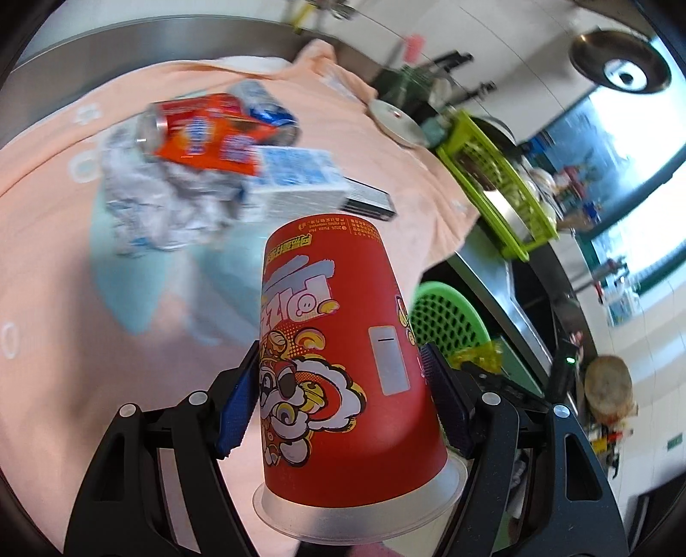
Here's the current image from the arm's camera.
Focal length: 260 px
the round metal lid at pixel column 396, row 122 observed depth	604mm.
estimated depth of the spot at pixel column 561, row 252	807mm.
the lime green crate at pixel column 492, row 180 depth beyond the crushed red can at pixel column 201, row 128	393mm.
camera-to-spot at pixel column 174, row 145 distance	144mm.
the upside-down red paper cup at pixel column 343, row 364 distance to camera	82mm.
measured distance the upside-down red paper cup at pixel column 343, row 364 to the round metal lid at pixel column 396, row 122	696mm.
